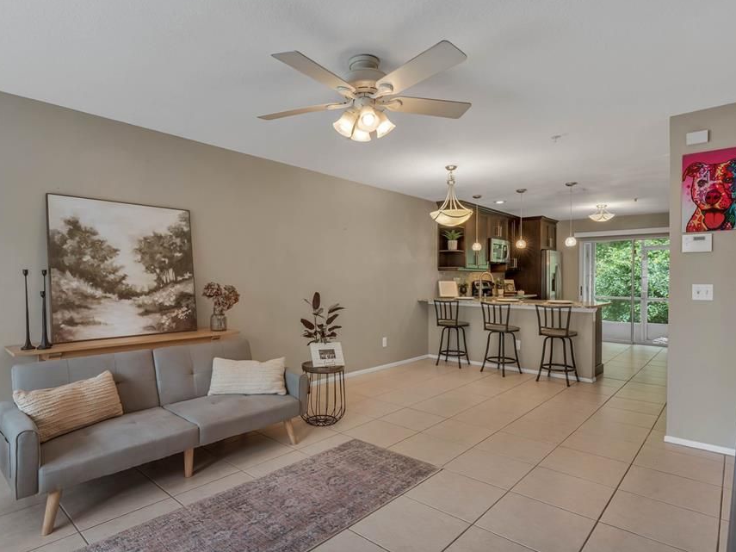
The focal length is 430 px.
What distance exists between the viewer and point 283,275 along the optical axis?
187 inches

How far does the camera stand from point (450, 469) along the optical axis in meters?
2.96

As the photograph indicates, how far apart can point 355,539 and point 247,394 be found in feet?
4.94

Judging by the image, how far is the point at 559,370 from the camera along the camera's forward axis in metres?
5.68

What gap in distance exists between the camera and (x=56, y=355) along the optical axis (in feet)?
9.54

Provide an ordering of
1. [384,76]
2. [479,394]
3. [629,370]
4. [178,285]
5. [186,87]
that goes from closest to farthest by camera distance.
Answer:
[384,76] < [186,87] < [178,285] < [479,394] < [629,370]

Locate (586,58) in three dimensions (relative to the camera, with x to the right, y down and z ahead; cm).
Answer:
(127, -127, 258)

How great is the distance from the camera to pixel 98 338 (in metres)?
3.23

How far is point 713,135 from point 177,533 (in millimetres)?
4446

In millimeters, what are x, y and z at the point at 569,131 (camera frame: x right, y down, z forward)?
(1744, -1256, 3822)

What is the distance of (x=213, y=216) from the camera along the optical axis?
4087mm

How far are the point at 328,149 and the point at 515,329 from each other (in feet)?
11.4

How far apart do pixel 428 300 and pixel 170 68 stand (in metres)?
5.03

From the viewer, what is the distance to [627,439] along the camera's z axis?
3581mm

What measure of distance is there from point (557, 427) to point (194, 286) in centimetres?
349

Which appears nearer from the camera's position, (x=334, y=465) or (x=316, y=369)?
(x=334, y=465)

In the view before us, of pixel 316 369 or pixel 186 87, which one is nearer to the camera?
pixel 186 87

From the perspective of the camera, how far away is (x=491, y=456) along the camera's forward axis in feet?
10.4

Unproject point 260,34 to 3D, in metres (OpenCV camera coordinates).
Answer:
(-0.58, -1.28, 2.27)

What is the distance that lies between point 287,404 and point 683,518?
2530 mm

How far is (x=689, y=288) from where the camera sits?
3.44 meters

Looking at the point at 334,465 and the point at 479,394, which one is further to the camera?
the point at 479,394

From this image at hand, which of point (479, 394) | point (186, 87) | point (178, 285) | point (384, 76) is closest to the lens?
point (384, 76)
